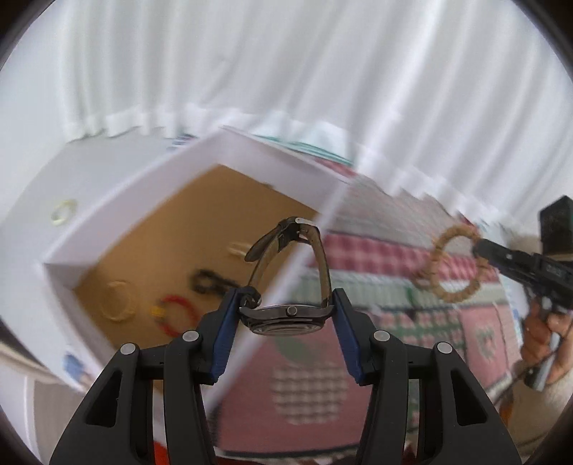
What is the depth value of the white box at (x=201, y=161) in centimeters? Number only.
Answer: 44.3
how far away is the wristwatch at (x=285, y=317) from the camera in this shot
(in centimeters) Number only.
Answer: 10.2
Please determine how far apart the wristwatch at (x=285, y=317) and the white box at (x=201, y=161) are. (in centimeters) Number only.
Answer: 43.8
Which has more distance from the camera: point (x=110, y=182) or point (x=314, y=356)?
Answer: point (x=110, y=182)
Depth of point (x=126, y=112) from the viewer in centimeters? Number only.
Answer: 51.9
